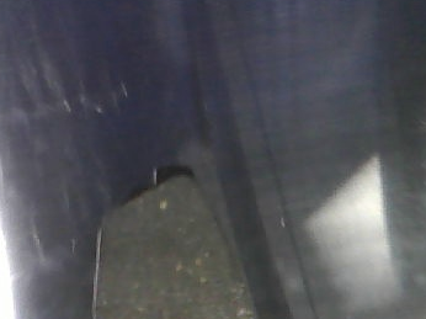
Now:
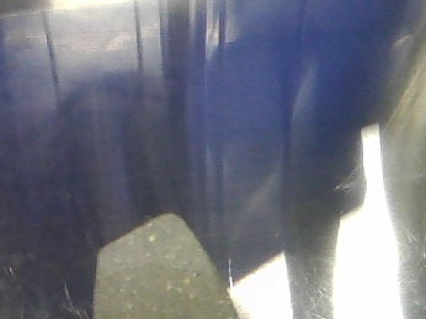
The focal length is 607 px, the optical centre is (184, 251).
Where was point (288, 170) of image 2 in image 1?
[378, 14]
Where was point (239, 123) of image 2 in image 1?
out of view
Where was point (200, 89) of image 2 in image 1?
out of view
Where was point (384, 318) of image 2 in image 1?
out of view
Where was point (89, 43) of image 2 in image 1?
out of view
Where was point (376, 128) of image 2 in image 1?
out of view
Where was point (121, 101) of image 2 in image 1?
out of view
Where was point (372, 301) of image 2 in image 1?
out of view
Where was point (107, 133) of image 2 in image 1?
out of view
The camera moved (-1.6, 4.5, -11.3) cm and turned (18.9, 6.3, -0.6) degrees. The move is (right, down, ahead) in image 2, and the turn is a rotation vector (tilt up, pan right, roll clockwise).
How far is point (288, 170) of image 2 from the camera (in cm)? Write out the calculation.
Same point in image 1: (378, 14)
Lens distortion: small
Without the rotation = (378, 14) rotated by (-18.9, -6.3, 0.6) degrees = (297, 230)
Shift in y = 230 − 170 = 60 px
Pixels from centre = 230 − 251 = -21 px
Depth = (focal length × move down − pixels from centre × move ahead) ÷ shift = (607 × 4.5 − (-21) × (-11.3)) ÷ 60 = (2731.5 − 237.3) ÷ 60 = 2494.2 ÷ 60 = 41.6 cm
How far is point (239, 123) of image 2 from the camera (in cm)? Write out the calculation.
Same point in image 1: out of view, so can't triangulate
Depth by eye ≈ 42.7 cm
